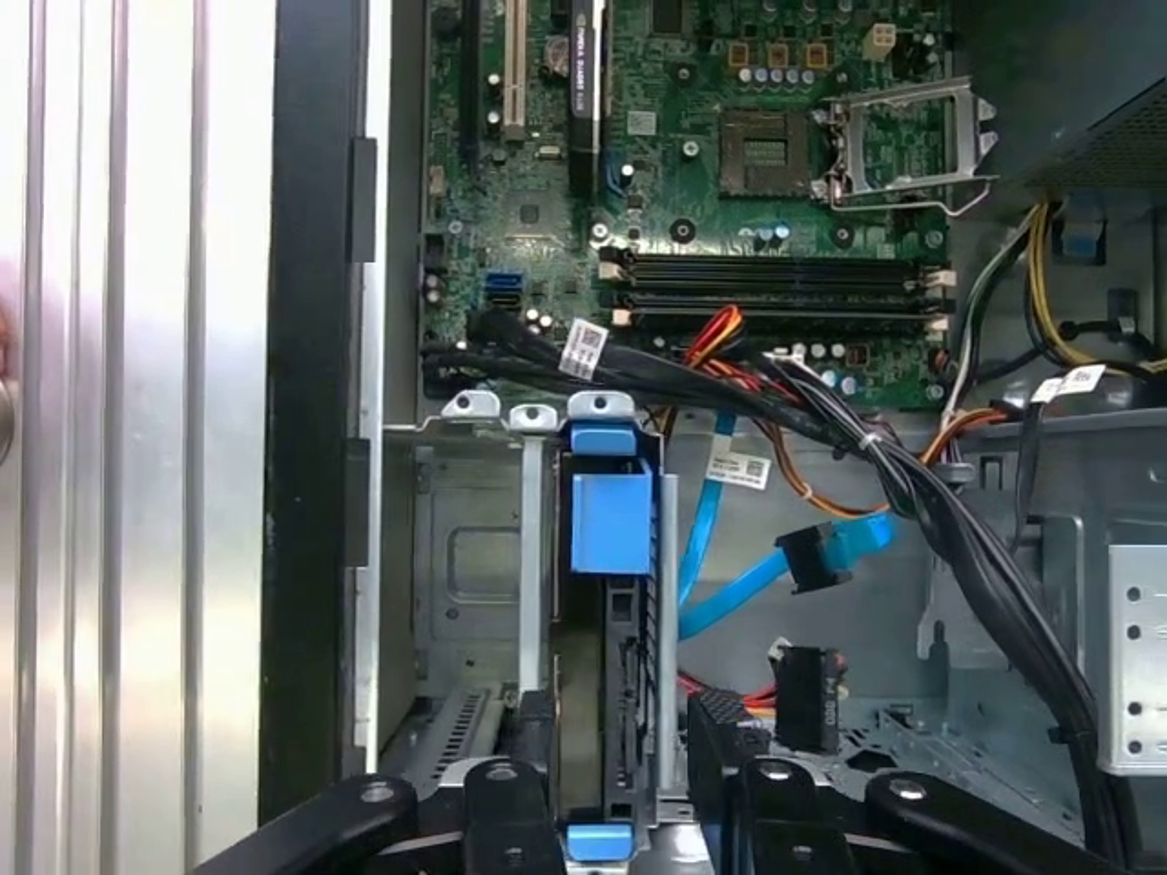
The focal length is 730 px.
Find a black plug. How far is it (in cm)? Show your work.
Pixel: (815, 556)
Endpoints: (801, 528), (824, 588)
Apparent size = √((824 − 801)² + (588 − 528)²) = 64 px
Actual size ≈ 1.4 cm
Depth = focal length × actual size / apparent size = 730 × 1.4 / 64 = 16.0 cm
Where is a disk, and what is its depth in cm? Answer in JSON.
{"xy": [611, 520], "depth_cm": 19.1}
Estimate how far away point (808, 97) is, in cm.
33.7
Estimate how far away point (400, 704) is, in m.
0.29
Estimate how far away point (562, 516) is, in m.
0.20
